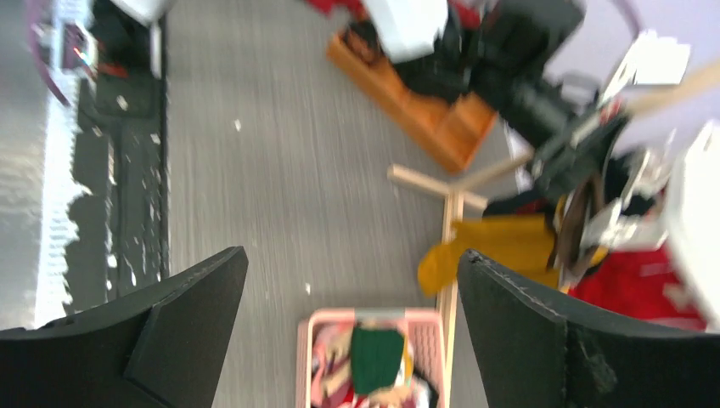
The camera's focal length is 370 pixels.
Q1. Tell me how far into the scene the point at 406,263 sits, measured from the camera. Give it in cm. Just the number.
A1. 65.0

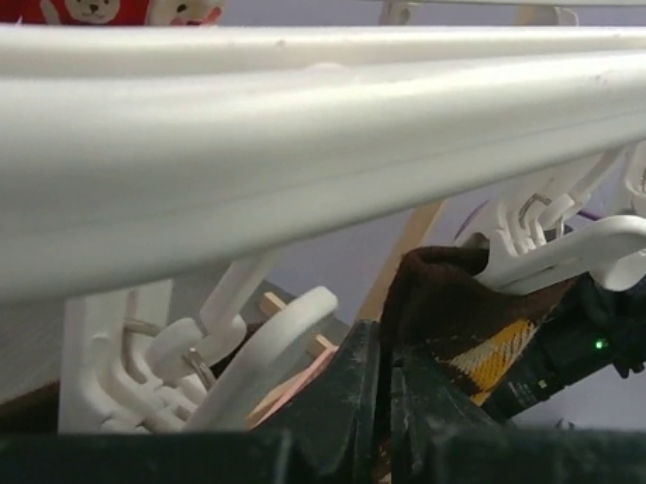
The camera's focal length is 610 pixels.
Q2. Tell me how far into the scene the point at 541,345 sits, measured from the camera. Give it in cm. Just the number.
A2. 46.4

